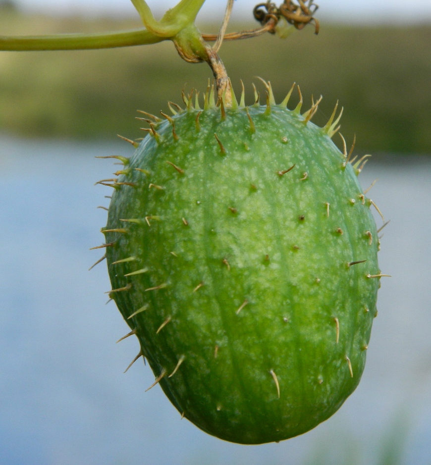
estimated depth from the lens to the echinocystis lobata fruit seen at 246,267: 0.118 m
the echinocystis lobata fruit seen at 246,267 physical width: 0.035 m
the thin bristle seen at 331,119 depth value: 0.130 m
